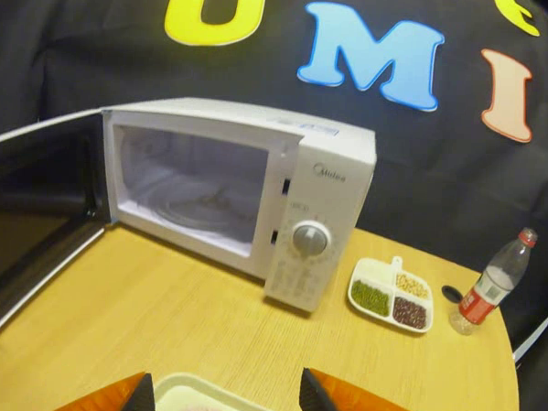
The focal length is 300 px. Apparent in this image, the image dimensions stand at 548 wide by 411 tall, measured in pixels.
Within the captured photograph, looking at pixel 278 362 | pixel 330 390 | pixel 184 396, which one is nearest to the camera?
pixel 330 390

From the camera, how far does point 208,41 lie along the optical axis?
2.090ft

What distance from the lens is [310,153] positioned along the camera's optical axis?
29.6cm

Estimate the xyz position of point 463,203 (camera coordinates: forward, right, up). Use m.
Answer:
(0.636, 0.487, 0.031)

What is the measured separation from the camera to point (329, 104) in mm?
660

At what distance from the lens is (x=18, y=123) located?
686 mm

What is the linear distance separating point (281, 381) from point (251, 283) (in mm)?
178

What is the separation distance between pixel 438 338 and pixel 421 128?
50.9cm

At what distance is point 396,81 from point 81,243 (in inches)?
29.68

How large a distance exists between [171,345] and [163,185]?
389mm

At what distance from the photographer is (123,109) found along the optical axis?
38.3 centimetres

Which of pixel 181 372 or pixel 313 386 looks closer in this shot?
pixel 313 386

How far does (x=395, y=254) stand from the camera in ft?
1.939

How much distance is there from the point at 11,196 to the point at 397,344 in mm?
566

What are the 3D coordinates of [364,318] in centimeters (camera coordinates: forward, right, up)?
(39.7, 14.4, -18.4)

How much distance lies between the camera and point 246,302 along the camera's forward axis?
380mm

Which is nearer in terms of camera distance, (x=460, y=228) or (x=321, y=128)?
(x=321, y=128)

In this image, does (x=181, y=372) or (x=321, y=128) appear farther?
(x=321, y=128)

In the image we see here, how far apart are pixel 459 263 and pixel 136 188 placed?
82.6 cm

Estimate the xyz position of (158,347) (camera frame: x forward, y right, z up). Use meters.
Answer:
(0.277, -0.129, -0.182)

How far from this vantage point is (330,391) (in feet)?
0.351

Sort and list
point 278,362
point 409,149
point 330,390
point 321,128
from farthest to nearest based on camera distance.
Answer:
point 409,149, point 321,128, point 278,362, point 330,390

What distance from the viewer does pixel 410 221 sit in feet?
2.282
